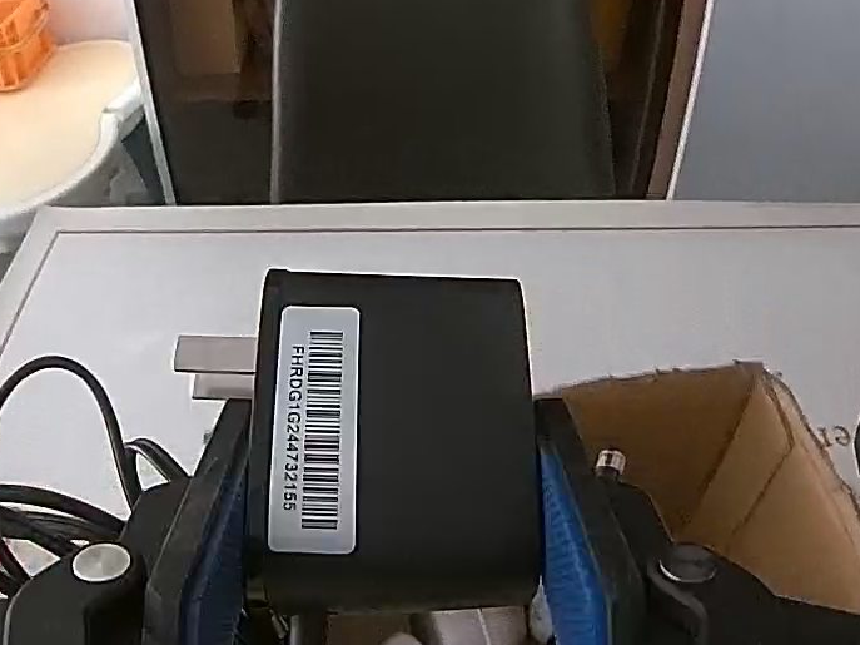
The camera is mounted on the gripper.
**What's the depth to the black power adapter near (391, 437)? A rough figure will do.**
4 in, roughly.

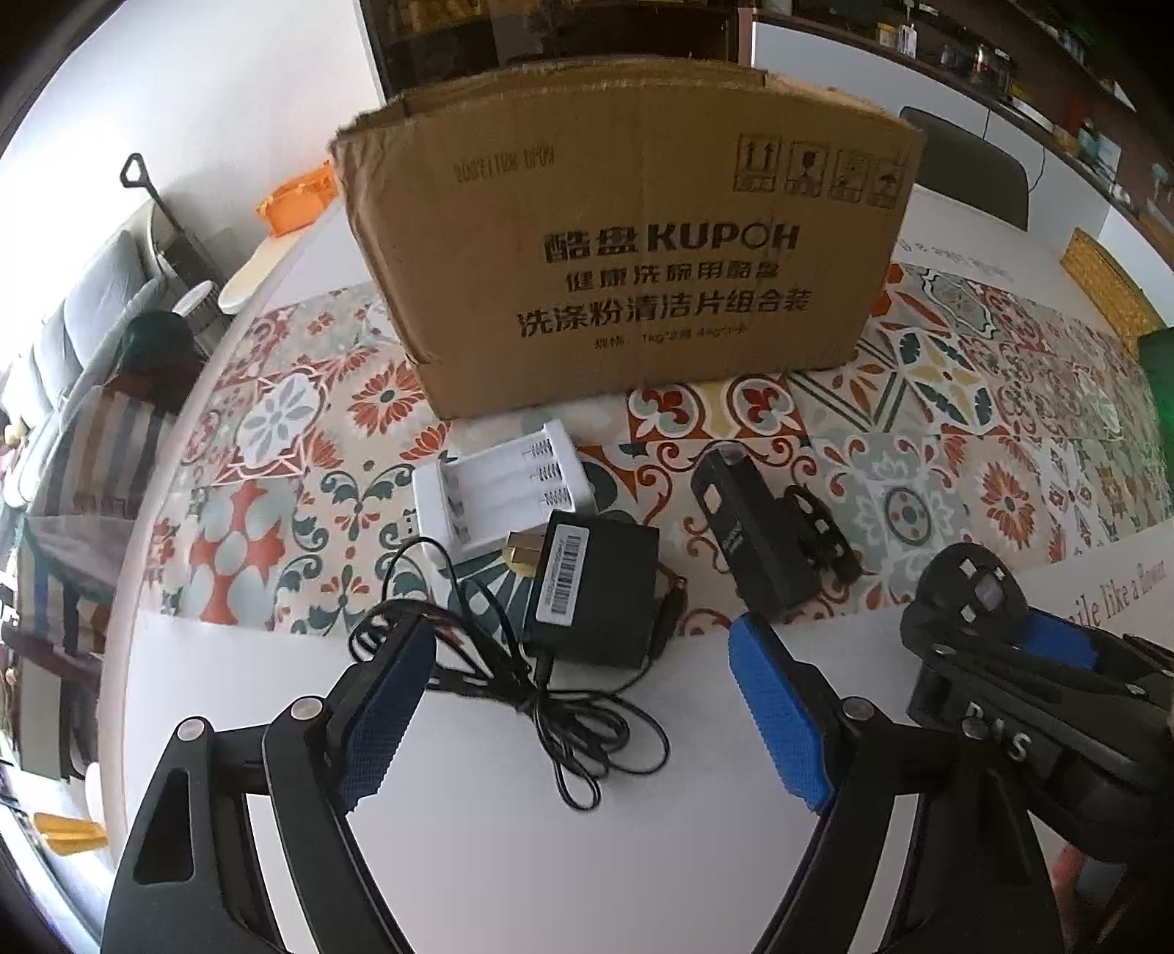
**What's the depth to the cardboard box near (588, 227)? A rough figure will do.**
6 in, roughly.

